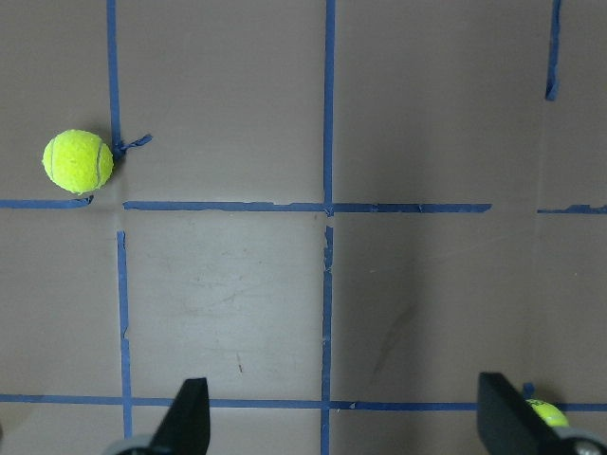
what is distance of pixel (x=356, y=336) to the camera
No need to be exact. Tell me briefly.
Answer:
The camera's distance to pixel (x=356, y=336) comes out to 525 mm.
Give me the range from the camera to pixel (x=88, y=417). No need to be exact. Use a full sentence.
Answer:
Relative to the camera, pixel (x=88, y=417) sits at a depth of 544 mm.
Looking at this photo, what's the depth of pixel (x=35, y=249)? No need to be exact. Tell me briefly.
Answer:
The range from the camera to pixel (x=35, y=249) is 518 mm.
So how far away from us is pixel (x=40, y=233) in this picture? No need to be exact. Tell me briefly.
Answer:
The depth of pixel (x=40, y=233) is 515 mm.
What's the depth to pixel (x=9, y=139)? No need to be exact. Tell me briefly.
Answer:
The range from the camera to pixel (x=9, y=139) is 501 mm.
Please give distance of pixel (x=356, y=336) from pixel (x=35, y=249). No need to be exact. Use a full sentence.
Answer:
The vector from pixel (x=356, y=336) to pixel (x=35, y=249) has a length of 394 mm.
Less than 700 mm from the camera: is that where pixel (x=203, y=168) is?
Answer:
Yes
